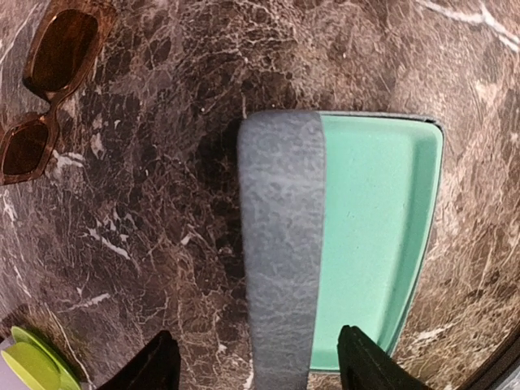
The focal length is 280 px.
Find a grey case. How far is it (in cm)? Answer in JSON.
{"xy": [280, 142], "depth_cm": 5.1}
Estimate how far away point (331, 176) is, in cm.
13.0
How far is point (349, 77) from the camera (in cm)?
11.5
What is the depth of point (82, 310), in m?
0.221
